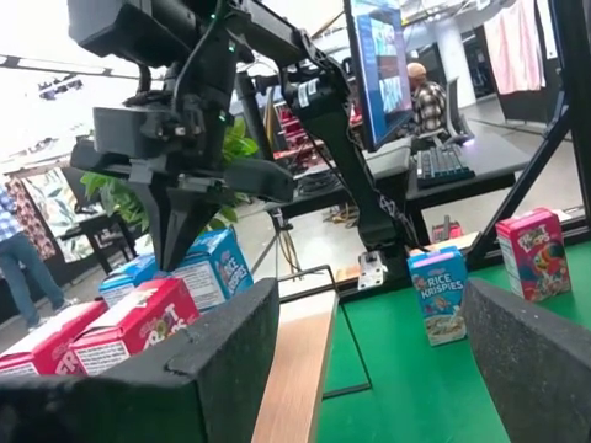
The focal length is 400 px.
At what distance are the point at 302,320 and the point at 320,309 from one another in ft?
0.08

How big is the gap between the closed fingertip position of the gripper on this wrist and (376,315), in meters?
0.59

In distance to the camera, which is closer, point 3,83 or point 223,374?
point 223,374

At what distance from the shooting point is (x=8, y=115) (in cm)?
450.5

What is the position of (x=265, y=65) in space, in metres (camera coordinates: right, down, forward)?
(-0.089, -0.475, 1.234)

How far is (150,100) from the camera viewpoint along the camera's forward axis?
32.4 centimetres

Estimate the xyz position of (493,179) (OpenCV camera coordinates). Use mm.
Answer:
(533, -114, 1025)

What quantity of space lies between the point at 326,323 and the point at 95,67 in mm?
4898

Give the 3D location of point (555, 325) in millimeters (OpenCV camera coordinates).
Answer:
(50, 20, 71)

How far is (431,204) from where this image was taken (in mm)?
1074

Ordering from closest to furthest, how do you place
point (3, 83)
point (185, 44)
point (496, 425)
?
point (185, 44) < point (496, 425) < point (3, 83)

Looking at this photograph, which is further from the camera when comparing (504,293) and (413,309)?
(413,309)

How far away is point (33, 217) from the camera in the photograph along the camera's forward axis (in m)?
4.53

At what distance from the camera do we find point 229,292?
369 millimetres

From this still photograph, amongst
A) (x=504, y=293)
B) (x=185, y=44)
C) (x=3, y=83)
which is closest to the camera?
(x=504, y=293)

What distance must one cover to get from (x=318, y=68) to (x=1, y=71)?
516.4cm

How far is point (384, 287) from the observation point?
2.419ft

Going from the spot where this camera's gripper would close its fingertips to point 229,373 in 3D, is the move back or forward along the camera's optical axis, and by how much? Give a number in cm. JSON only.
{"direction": "back", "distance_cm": 3.6}

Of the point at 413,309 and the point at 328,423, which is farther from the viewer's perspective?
the point at 413,309

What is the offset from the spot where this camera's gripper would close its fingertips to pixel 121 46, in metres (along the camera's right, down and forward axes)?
(-0.140, -0.141, 0.179)

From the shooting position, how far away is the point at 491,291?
3.54 inches

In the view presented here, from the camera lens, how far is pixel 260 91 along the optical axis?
1.25 meters

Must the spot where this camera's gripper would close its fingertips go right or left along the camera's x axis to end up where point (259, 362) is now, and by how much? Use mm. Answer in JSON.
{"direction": "left", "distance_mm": 29}

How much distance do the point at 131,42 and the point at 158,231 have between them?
144 mm

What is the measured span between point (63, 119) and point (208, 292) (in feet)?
17.05

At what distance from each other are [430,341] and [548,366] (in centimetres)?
51.2

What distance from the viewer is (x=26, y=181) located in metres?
4.54
